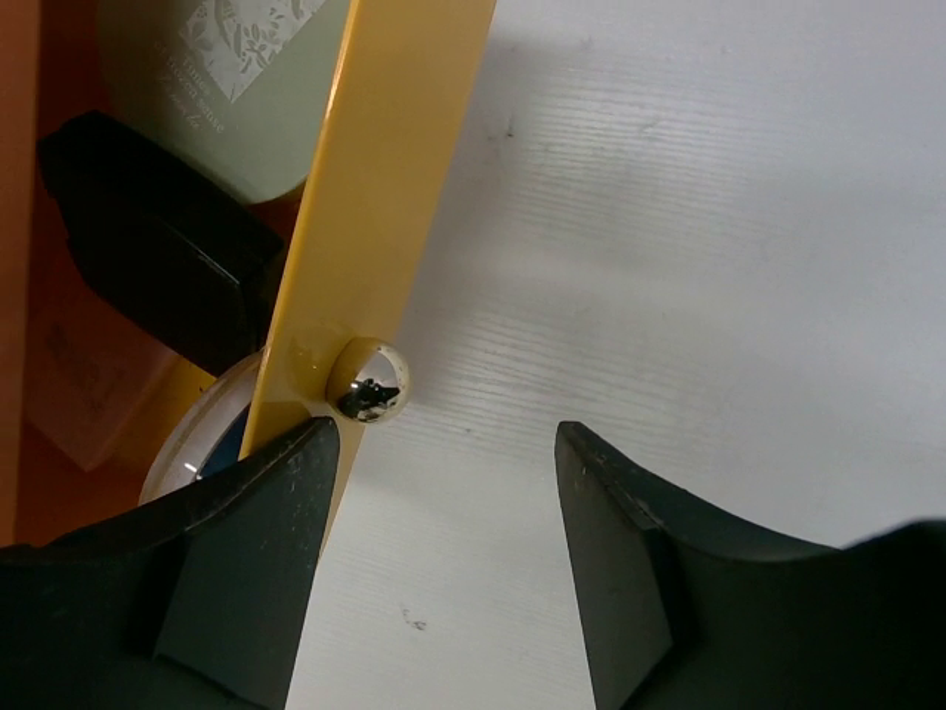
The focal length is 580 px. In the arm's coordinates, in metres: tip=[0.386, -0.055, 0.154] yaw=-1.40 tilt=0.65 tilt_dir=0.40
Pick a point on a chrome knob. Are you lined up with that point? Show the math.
Chrome knob: pixel (368, 380)
Going straight down, the gripper lands at: (504, 330)
Offset right in the image ≈ -0.018 m
Offset up in the image ≈ 0.014 m (measured in the arm's xy plane; from this camera angle, the point appears below the landing spot)
Image right, in the arm's axes = (cos(yaw), sin(yaw)) = (cos(-1.40), sin(-1.40)) = (0.170, -0.985)
Image up, in the arm's axes = (-sin(yaw), cos(yaw)) = (0.985, 0.170)
Move = offset right × image right + offset up × image up = -0.018 × (0.170, -0.985) + 0.014 × (0.985, 0.170) = (0.011, 0.020) m
Goal = tip + move = (0.386, -0.055) + (0.011, 0.020) = (0.397, -0.035) m
Distance to move = √(0.011² + 0.020²) = 0.023 m
Lined up (within 0.02 m)? 0.023 ≥ 0.02, so no
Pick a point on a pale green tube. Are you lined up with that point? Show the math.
Pale green tube: pixel (222, 74)
Going straight down, the gripper lands at: (504, 330)
Offset right in the image ≈ -0.068 m
Offset up in the image ≈ 0.092 m
Image right, in the arm's axes = (cos(yaw), sin(yaw)) = (cos(-1.40), sin(-1.40)) = (0.170, -0.985)
Image up, in the arm's axes = (-sin(yaw), cos(yaw)) = (0.985, 0.170)
Move = offset right × image right + offset up × image up = -0.068 × (0.170, -0.985) + 0.092 × (0.985, 0.170) = (0.079, 0.083) m
Goal = tip + move = (0.386, -0.055) + (0.079, 0.083) = (0.465, 0.028) m
Distance to move = √(0.079² + 0.083²) = 0.115 m
Lined up (within 0.02 m)? 0.115 ≥ 0.02, so no
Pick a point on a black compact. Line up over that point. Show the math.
Black compact: pixel (155, 244)
Going straight down, the gripper lands at: (504, 330)
Offset right in the image ≈ -0.090 m
Offset up in the image ≈ 0.045 m
Image right, in the arm's axes = (cos(yaw), sin(yaw)) = (cos(-1.40), sin(-1.40)) = (0.170, -0.985)
Image up, in the arm's axes = (-sin(yaw), cos(yaw)) = (0.985, 0.170)
Move = offset right × image right + offset up × image up = -0.090 × (0.170, -0.985) + 0.045 × (0.985, 0.170) = (0.029, 0.096) m
Goal = tip + move = (0.386, -0.055) + (0.029, 0.096) = (0.415, 0.041) m
Distance to move = √(0.029² + 0.096²) = 0.100 m
Lined up before the move (within 0.02 m)? 0.100 ≥ 0.02, so no
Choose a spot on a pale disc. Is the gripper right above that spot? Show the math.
Pale disc: pixel (200, 444)
Going straight down, the gripper lands at: (504, 330)
Offset right in the image ≈ -0.064 m
Offset up in the image ≈ -0.005 m
Image right, in the arm's axes = (cos(yaw), sin(yaw)) = (cos(-1.40), sin(-1.40)) = (0.170, -0.985)
Image up, in the arm's axes = (-sin(yaw), cos(yaw)) = (0.985, 0.170)
Move = offset right × image right + offset up × image up = -0.064 × (0.170, -0.985) + (-0.005) × (0.985, 0.170) = (-0.016, 0.062) m
Goal = tip + move = (0.386, -0.055) + (-0.016, 0.062) = (0.370, 0.007) m
Distance to move = √((-0.016)² + 0.062²) = 0.064 m
Lined up (within 0.02 m)? 0.064 ≥ 0.02, so no
